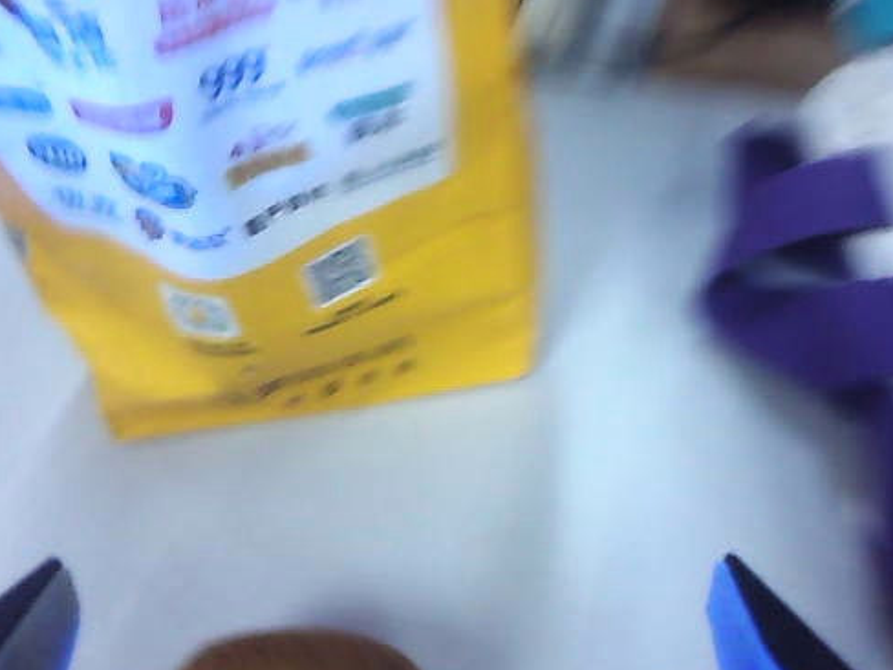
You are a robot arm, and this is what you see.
To blur out the kiwifruit for privacy, which half of the image should I blur, left or right?
left

To slide the kiwifruit toward the centre of the photo, which side of it should I push, left or right?
left

